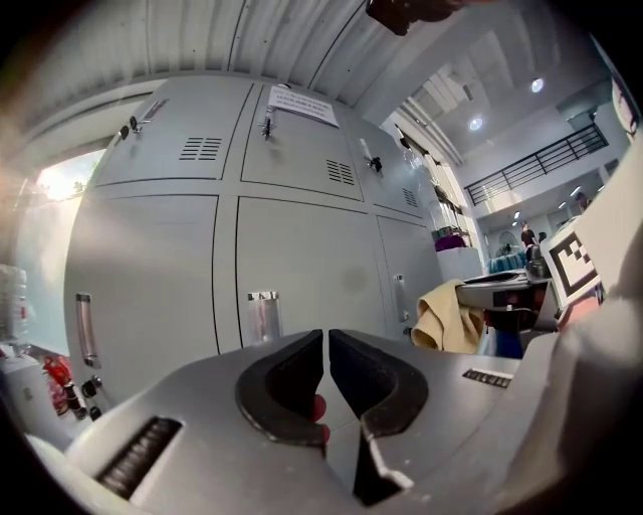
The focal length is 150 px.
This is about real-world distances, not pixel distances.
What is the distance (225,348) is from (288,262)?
0.146 metres

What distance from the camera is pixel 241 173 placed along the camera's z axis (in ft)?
0.704

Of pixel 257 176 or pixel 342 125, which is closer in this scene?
pixel 257 176

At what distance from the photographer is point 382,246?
0.323 m

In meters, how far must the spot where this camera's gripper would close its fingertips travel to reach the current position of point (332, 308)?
0.128

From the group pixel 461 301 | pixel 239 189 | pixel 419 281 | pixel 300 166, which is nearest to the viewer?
pixel 461 301

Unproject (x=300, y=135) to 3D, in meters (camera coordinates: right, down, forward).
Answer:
(-0.051, -0.284, 0.295)

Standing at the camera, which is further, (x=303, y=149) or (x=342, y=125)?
(x=342, y=125)

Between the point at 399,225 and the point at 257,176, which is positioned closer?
the point at 257,176

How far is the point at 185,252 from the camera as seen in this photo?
157 millimetres

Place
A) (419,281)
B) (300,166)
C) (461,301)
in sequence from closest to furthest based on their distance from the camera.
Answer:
(461,301) → (300,166) → (419,281)

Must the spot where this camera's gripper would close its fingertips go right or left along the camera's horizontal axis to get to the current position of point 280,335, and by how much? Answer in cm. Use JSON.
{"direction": "left", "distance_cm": 6.5}

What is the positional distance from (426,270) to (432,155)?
254.79 inches

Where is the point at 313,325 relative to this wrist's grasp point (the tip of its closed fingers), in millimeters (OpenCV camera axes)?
(-21, 49, 105)

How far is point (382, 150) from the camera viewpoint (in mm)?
461

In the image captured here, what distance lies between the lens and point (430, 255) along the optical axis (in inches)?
16.99

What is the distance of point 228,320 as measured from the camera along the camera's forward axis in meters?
0.166

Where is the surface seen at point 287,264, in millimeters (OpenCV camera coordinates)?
(-51, 10, 219)

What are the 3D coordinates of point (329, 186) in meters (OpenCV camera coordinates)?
(0.013, -0.144, 0.292)

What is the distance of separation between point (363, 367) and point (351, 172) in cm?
38.1

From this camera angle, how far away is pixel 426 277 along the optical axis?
0.390 m

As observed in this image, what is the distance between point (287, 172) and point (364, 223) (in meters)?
0.184

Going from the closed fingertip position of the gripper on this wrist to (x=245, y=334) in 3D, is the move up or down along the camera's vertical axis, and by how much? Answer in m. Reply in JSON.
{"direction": "down", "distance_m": 0.046}

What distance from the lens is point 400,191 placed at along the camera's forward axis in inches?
16.99

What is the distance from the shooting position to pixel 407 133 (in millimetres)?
3447

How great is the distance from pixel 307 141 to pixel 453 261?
0.572m

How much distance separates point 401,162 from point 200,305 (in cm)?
73.9
